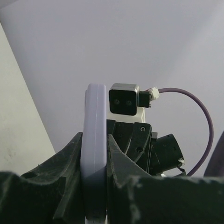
- In 3D, how far are the fingertips from the lavender soft phone case @ (94,131) (inches)? Roughly is fine. Number only.
= 2
